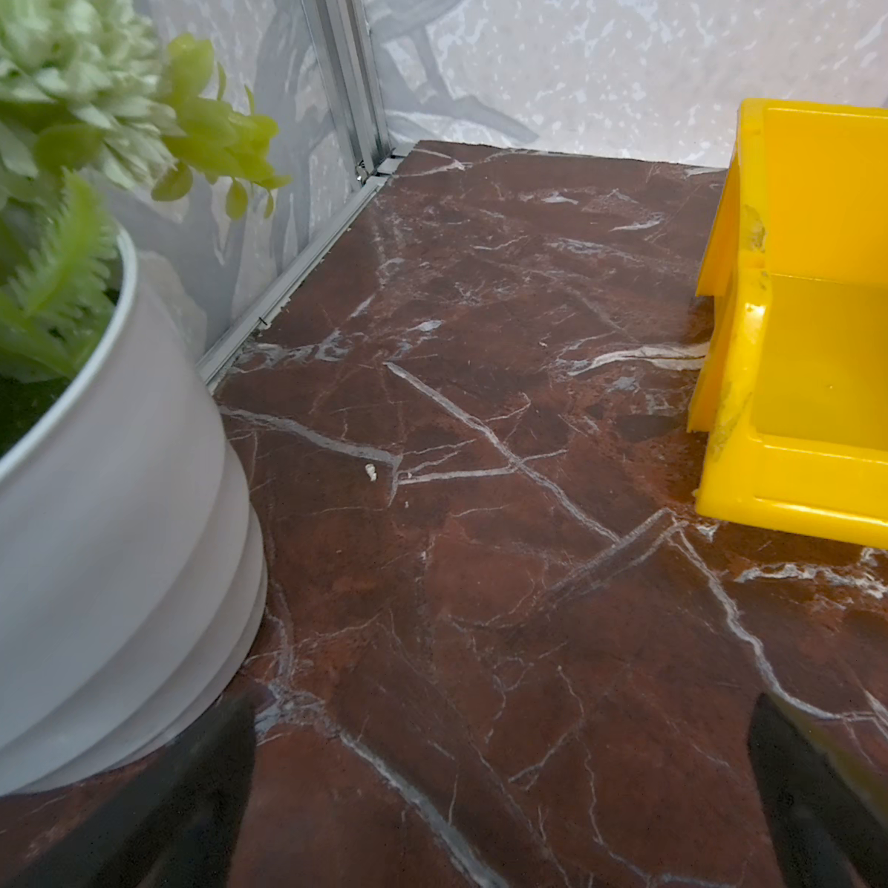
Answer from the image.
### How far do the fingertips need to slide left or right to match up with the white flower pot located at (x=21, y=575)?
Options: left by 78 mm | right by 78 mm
left by 78 mm

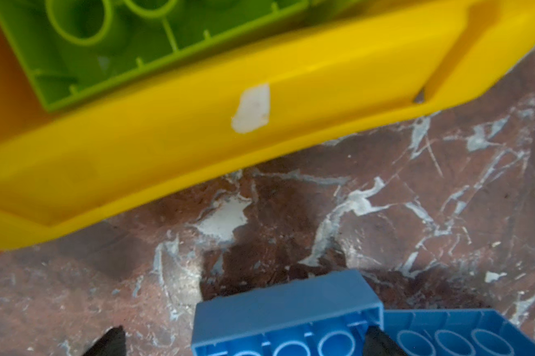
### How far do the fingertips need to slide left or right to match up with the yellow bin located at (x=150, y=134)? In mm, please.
left by 16 mm

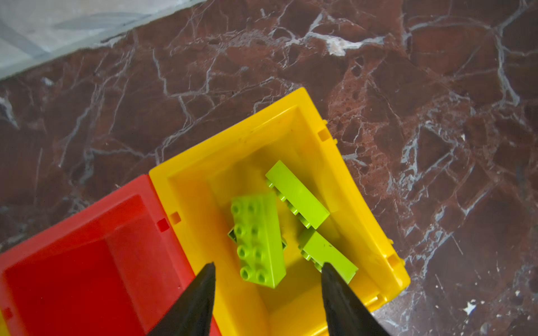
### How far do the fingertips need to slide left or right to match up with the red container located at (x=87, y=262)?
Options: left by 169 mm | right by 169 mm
left by 169 mm

